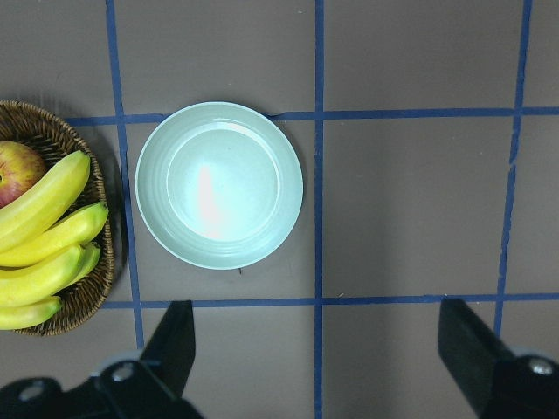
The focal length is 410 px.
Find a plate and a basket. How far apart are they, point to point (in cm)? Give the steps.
Plate: pixel (219, 185), depth ≈ 49.4 cm
Basket: pixel (97, 289), depth ≈ 49.5 cm
Difference in the image plane ≈ 19.5 cm
Depth difference = 49.5 − 49.4 = 0.1 cm
Distance = √(difference in the image plane² + depth difference²) = √(19.5² + 0.1²) = 19.5 cm
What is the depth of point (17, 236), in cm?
42.5
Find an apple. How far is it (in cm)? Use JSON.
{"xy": [16, 170], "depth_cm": 42.9}
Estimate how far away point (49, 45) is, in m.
0.47
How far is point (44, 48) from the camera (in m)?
0.47
